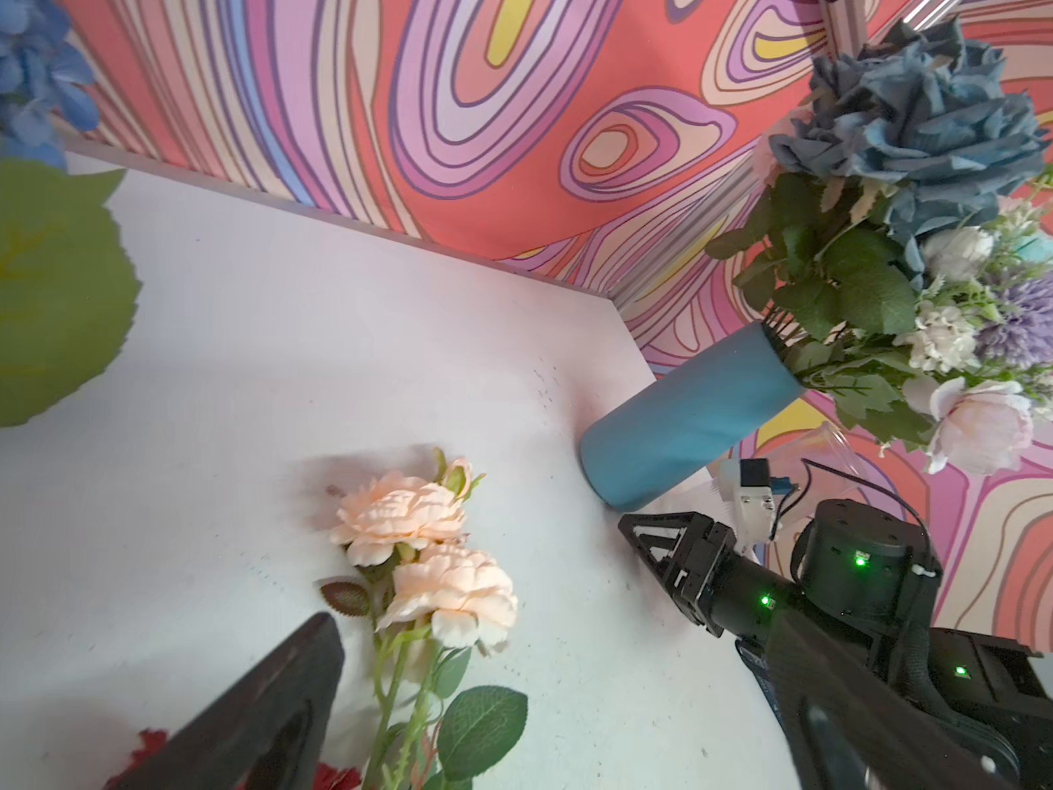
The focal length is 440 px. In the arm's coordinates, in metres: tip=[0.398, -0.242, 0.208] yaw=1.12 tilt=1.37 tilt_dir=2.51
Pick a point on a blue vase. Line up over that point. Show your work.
Blue vase: at (690, 416)
Spot straight below the gripper: (254, 785)
Error right in the picture ~ 0.212 m
Error up in the picture ~ 0.239 m
Picture right, in the arm's axes = (cos(yaw), sin(yaw)) = (cos(1.12), sin(1.12)) = (0.436, 0.900)
Picture up, in the arm's axes = (-sin(yaw), cos(yaw)) = (-0.900, 0.436)
Move = error right * picture right + error up * picture up = 0.212 * (0.436, 0.900) + 0.239 * (-0.900, 0.436) = (-0.123, 0.295) m
Target = tip + move = (0.398, -0.242) + (-0.123, 0.295) = (0.275, 0.053) m
Length of the move = sqrt((-0.123)**2 + 0.295**2) = 0.320 m
Lined up already (within 0.02 m)? 0.320 >= 0.02, so no
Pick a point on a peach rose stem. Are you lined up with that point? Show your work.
Peach rose stem: at (423, 548)
Spot straight below the gripper: (254, 785)
Error right in the picture ~ 0.028 m
Error up in the picture ~ 0.089 m
Picture right, in the arm's axes = (cos(yaw), sin(yaw)) = (cos(1.12), sin(1.12)) = (0.436, 0.900)
Picture up, in the arm's axes = (-sin(yaw), cos(yaw)) = (-0.900, 0.436)
Move = error right * picture right + error up * picture up = 0.028 * (0.436, 0.900) + 0.089 * (-0.900, 0.436) = (-0.068, 0.064) m
Target = tip + move = (0.398, -0.242) + (-0.068, 0.064) = (0.330, -0.178) m
Length of the move = sqrt((-0.068)**2 + 0.064**2) = 0.093 m
Lined up (within 0.02 m)? 0.093 >= 0.02, so no
